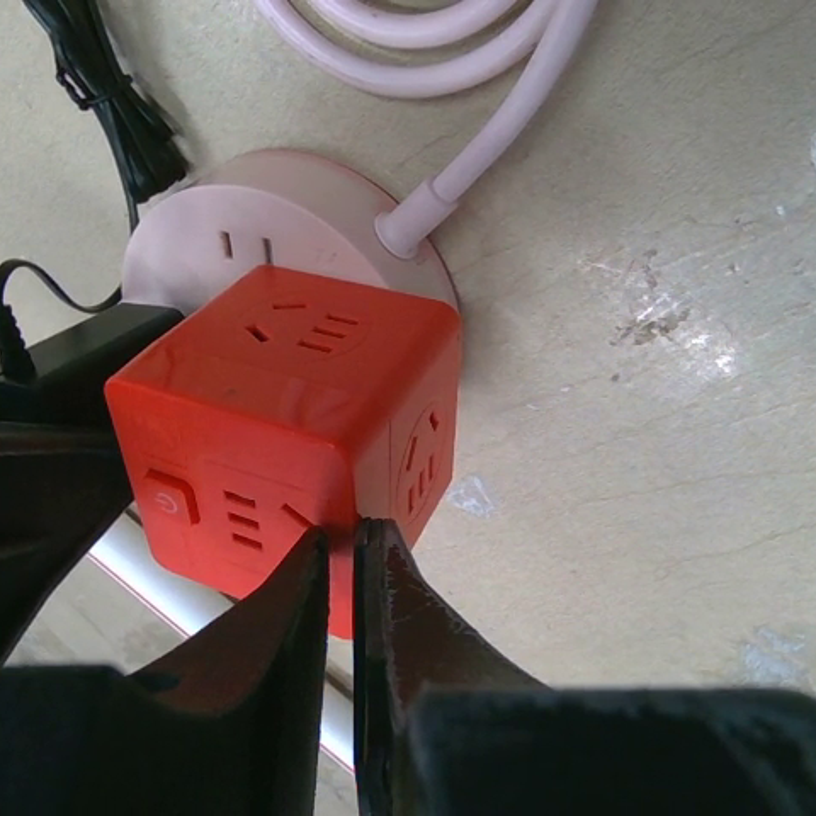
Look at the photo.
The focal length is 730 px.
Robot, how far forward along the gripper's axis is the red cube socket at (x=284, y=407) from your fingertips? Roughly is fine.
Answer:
13 mm along the approach axis.
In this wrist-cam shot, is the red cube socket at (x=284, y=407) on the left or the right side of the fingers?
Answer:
From what I can see, left.
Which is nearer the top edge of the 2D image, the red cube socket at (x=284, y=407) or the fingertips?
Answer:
The red cube socket at (x=284, y=407) is closer to the top edge than the fingertips.
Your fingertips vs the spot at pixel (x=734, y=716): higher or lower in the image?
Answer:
In the image, the fingertips appear higher than the spot at pixel (x=734, y=716).
